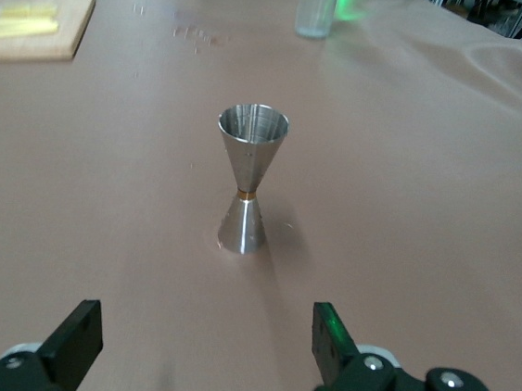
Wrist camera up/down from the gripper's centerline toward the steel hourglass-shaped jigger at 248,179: up
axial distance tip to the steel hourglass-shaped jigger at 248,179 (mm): 93
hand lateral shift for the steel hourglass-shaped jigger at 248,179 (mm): 22 to the right
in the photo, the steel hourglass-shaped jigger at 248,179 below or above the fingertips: above
